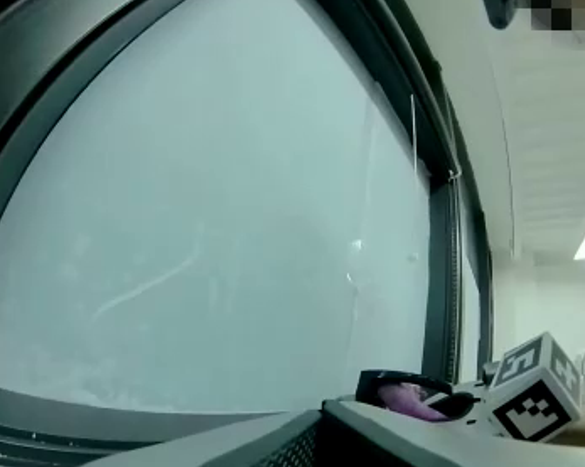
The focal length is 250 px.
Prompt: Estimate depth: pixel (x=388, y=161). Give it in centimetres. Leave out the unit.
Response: 56.8

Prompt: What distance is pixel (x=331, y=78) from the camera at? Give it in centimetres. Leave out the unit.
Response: 44.8

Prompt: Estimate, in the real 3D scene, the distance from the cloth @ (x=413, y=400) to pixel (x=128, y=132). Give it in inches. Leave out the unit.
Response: 15.4

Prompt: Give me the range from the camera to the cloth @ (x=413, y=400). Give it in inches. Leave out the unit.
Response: 9.3

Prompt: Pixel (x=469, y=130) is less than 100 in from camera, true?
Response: yep

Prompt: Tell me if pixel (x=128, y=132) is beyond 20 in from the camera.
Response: nope

